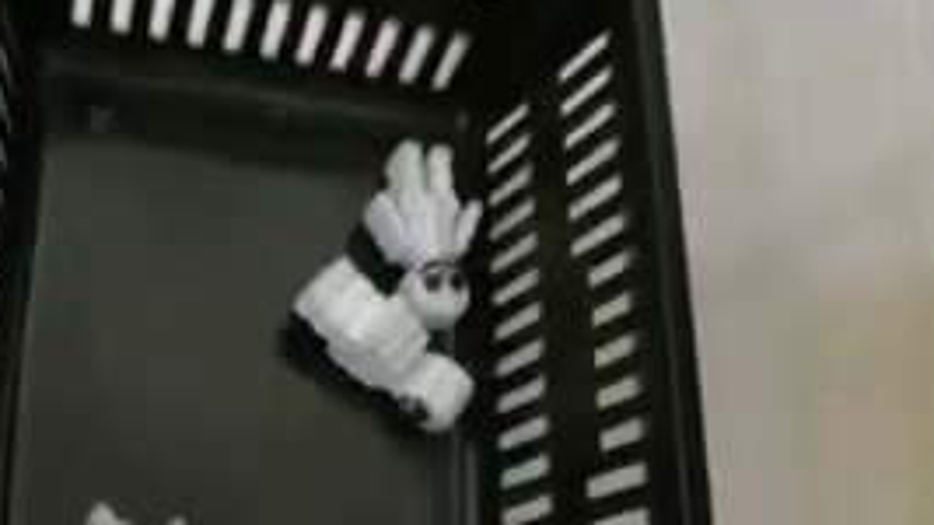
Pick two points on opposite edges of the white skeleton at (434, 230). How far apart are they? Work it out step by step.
Physical size ≈ 2.0 cm
Opposite edges: (387, 254), (481, 207)
Apparent size = √((481 - 387)² + (254 - 207)²) = 105 px
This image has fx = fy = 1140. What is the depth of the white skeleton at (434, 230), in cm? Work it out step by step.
Distance from the camera = focal length · physical size / apparent size = 1140 · 2.0 / 105 = 21.7 cm
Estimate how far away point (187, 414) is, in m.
0.19
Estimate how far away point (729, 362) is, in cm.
23.6
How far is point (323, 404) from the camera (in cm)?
20.2
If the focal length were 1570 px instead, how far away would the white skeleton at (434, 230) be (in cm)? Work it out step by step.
Distance from the camera = focal length · physical size / apparent size = 1570 · 2.0 / 105 = 29.9 cm
